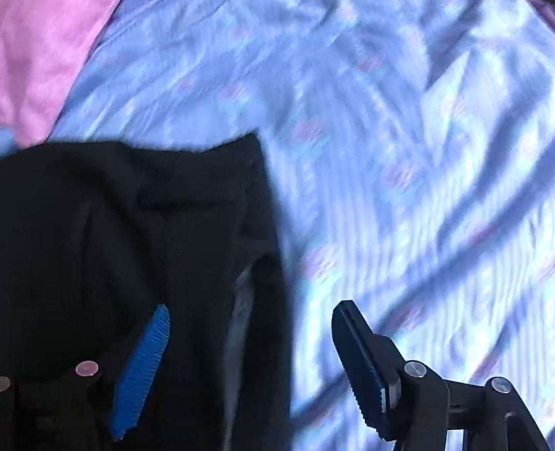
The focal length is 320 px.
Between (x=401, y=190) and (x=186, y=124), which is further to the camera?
(x=186, y=124)

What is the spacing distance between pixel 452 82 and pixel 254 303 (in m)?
0.192

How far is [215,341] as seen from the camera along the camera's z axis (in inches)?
5.92

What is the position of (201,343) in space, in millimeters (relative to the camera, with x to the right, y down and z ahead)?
(-37, 60, 151)

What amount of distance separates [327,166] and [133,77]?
0.680ft

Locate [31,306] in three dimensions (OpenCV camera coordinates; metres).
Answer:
(-0.173, 0.060, 0.172)

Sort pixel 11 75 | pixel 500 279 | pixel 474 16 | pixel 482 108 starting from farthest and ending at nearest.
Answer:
pixel 11 75, pixel 474 16, pixel 482 108, pixel 500 279

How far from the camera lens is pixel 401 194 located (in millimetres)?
173

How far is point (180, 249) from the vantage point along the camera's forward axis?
16.7 centimetres

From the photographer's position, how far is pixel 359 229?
174mm

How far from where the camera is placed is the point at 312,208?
0.604 ft

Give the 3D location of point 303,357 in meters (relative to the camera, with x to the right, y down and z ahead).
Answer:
(0.015, 0.071, 0.163)

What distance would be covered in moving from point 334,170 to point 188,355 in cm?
13.2

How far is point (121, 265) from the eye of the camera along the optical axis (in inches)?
6.65

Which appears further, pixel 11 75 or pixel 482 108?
pixel 11 75

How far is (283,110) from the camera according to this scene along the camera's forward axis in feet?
0.678

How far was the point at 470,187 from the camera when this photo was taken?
0.164m

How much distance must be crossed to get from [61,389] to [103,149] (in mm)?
169

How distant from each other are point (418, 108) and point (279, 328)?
15.8cm

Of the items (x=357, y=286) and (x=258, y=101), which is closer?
(x=357, y=286)

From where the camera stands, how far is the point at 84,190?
0.609 feet

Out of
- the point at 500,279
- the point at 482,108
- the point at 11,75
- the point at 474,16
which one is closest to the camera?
the point at 500,279

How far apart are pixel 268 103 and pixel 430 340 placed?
18.1 cm
